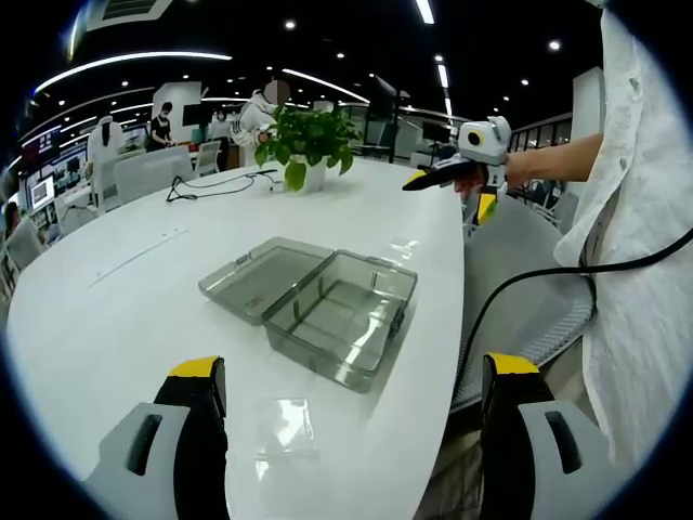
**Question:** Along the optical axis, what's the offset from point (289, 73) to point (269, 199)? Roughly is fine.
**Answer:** approx. -303 centimeters

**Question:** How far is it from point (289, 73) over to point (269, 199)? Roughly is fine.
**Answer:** approx. 509 centimeters

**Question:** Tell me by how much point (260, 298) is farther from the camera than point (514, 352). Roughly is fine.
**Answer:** approx. 8 centimeters

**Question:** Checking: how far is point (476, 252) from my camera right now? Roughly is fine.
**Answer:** approx. 42 centimeters

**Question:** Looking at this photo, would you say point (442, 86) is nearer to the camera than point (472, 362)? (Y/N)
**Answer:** N

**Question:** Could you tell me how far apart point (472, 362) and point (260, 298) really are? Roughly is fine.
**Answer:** approx. 25 centimeters

